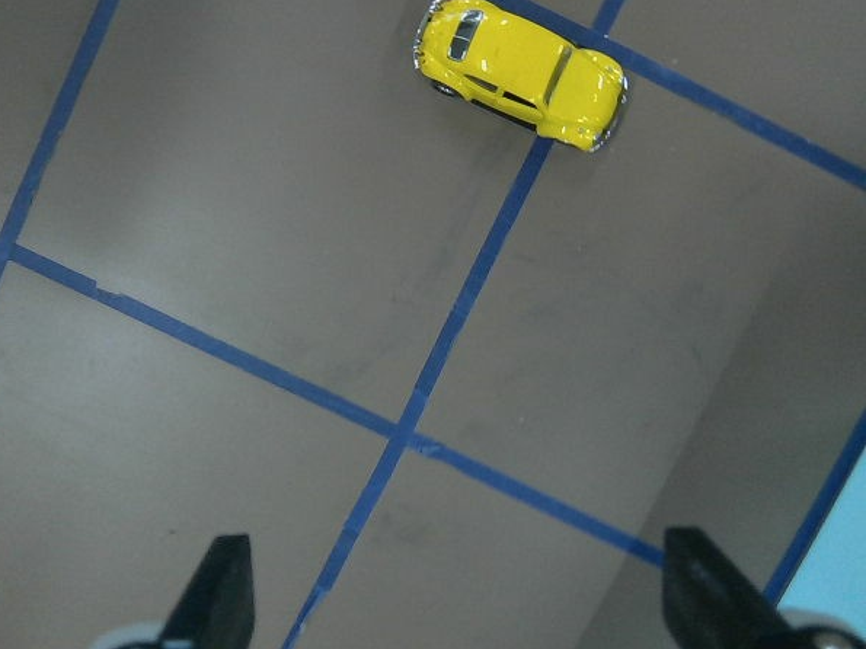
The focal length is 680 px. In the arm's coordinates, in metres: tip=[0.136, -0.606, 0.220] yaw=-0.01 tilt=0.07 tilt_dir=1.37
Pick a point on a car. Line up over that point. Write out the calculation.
Car: at (482, 54)
Going straight down, the gripper lands at: (420, 387)
Gap right in the image ≈ 0.032 m
Gap up in the image ≈ 0.171 m
Image right, in the arm's axes = (cos(yaw), sin(yaw)) = (cos(-0.01), sin(-0.01)) = (1.000, -0.010)
Image up, in the arm's axes = (-sin(yaw), cos(yaw)) = (0.010, 1.000)
Move = gap right × image right + gap up × image up = 0.032 × (1.000, -0.010) + 0.171 × (0.010, 1.000) = (0.034, 0.171) m
Goal = tip + move = (0.136, -0.606) + (0.034, 0.171) = (0.170, -0.435) m
Length of the move = √(0.034² + 0.171²) = 0.174 m
Lined up before moving (within 0.02 m)? 0.174 ≥ 0.02, so no
